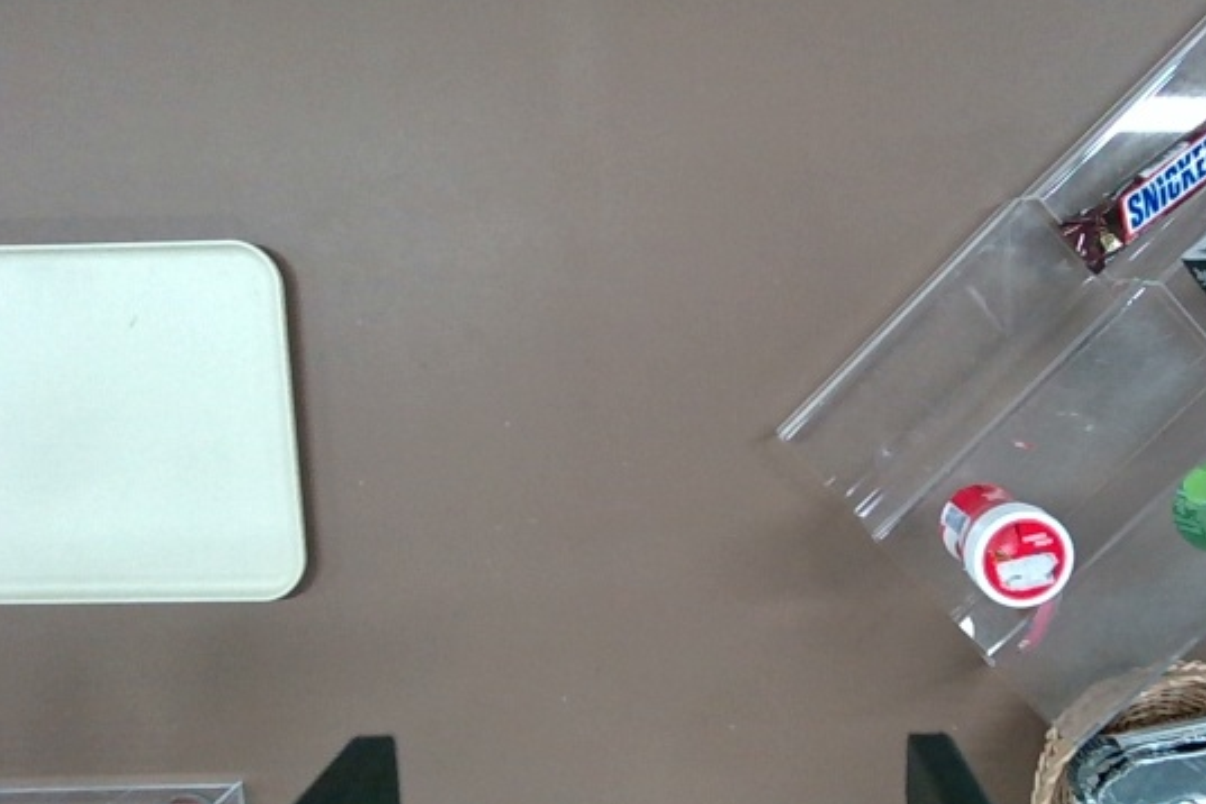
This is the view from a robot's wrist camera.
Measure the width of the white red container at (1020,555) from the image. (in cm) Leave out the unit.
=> 4.6
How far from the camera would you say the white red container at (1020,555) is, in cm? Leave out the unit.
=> 42.1
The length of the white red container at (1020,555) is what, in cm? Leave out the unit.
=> 7.3
